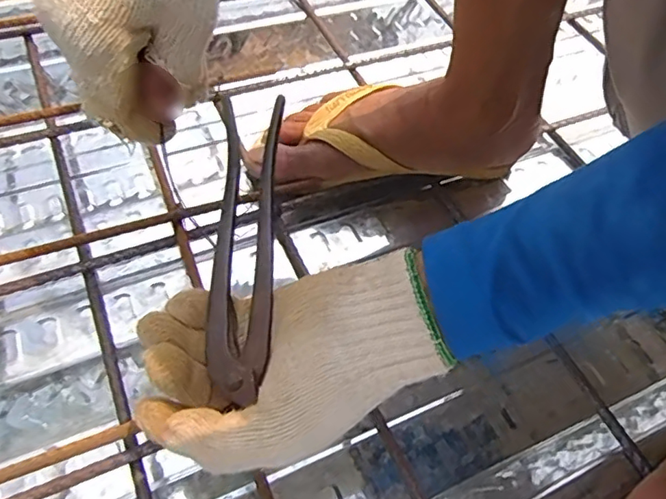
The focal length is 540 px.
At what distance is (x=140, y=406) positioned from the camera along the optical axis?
303 mm

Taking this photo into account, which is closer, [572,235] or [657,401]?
[572,235]

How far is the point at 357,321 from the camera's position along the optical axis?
262 mm

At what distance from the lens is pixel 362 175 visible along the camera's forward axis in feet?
1.534

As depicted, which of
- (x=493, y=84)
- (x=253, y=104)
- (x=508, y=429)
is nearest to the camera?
(x=493, y=84)

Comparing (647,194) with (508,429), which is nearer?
(647,194)

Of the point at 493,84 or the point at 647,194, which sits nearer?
the point at 647,194

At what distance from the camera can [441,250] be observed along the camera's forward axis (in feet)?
0.880

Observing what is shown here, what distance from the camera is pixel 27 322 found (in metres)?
0.395

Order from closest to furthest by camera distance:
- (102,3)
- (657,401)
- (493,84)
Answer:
(102,3), (493,84), (657,401)

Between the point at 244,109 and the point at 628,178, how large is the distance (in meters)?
0.444

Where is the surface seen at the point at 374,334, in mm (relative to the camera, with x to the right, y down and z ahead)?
(20, 40, 257)

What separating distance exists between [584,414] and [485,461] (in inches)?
3.63

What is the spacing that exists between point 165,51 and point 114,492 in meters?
0.292

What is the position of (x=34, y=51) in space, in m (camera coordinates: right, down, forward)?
(-0.305, -0.202, 0.554)

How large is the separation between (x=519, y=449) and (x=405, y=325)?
22.7 cm

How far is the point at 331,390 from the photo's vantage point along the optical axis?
25.1 centimetres

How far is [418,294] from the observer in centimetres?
25.7

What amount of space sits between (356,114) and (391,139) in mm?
40

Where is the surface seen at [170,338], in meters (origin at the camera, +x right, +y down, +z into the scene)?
(-0.090, 0.049, 0.300)

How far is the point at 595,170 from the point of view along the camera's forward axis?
251mm

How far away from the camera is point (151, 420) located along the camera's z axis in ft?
0.977

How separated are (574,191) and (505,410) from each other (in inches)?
9.68
